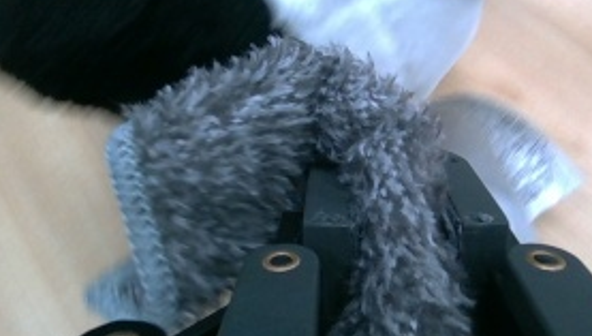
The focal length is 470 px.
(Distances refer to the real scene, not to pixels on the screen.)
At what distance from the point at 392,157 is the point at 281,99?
0.027 metres

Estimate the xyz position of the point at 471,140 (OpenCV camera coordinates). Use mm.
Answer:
(74, -12, 190)

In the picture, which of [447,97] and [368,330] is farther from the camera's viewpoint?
[447,97]

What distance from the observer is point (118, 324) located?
0.065m

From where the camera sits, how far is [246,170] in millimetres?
99

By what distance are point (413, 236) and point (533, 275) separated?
0.76 inches

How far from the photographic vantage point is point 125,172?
101 mm

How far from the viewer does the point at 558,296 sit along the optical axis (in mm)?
60

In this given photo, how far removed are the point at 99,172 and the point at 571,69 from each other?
8.64 inches

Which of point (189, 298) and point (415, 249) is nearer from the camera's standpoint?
point (415, 249)

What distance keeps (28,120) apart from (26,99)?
1.2 centimetres

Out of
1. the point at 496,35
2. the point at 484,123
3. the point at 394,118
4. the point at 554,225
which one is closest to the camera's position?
the point at 394,118

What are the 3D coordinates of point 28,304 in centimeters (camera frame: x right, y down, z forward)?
(-9.0, 4.7, 16.9)

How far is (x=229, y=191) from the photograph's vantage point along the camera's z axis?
9.9 centimetres

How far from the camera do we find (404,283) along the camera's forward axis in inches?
2.86

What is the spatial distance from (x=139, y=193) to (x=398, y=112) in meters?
0.056

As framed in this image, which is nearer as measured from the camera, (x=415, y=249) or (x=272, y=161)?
(x=415, y=249)

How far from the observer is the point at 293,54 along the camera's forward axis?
0.335ft

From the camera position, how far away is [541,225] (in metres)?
0.172

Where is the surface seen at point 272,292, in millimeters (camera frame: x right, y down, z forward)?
(-3, 17, 65)

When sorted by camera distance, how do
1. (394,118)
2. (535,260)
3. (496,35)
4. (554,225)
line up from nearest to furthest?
(535,260), (394,118), (554,225), (496,35)

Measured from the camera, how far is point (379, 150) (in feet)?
0.280

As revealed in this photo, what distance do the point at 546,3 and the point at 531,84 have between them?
63 millimetres
